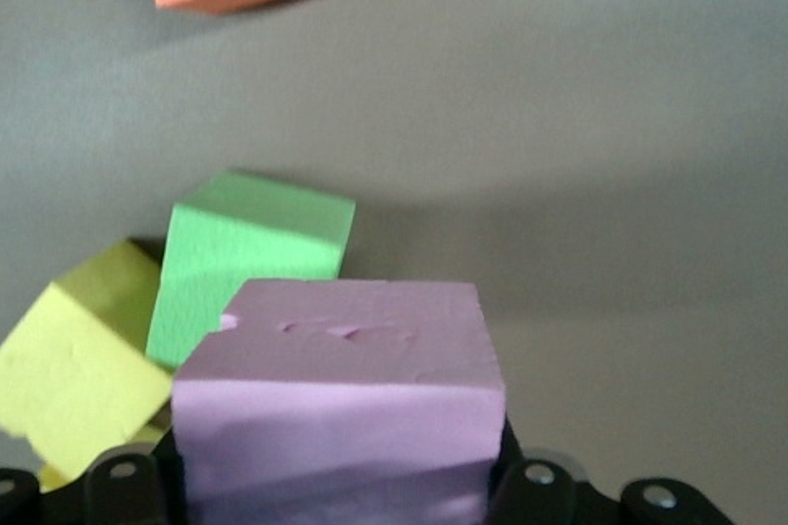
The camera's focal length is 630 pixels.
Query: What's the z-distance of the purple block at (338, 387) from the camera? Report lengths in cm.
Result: about 11.7 cm
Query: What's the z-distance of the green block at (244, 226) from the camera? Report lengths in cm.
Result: about 21.8 cm
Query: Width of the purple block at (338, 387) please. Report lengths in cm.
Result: about 6.3 cm
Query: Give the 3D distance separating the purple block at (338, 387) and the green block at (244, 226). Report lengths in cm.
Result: about 11.2 cm
